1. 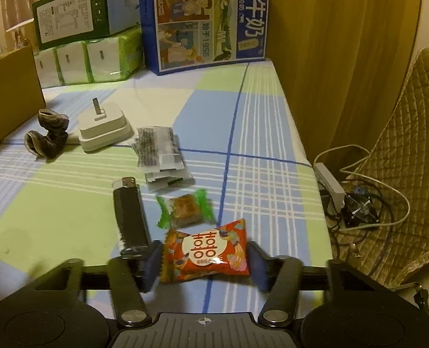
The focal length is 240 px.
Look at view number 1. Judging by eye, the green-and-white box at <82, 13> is 342 millimeters from the camera.
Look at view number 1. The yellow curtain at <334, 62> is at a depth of 573 millimeters.
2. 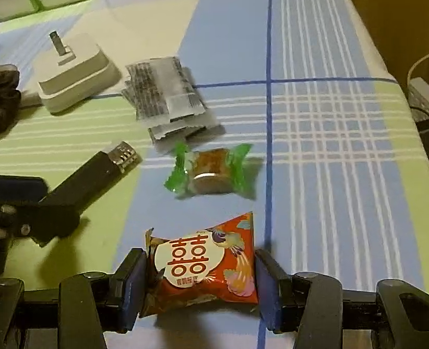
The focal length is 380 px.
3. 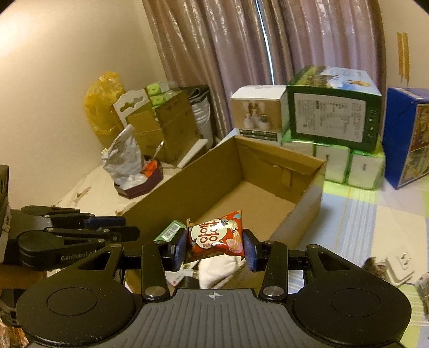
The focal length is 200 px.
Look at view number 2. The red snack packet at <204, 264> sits 135 millimeters from the camera.
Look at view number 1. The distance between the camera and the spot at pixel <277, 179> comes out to 231 millimeters.
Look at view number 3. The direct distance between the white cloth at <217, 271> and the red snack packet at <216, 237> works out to 193 millimeters.
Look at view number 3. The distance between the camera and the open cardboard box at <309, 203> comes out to 284 millimeters.
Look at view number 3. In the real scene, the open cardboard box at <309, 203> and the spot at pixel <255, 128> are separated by 280 millimeters, point to point.
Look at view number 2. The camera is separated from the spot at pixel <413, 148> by 207 millimeters.
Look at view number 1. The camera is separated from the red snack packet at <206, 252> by 146 millimeters.
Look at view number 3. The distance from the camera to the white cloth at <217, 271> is 289 millimeters.
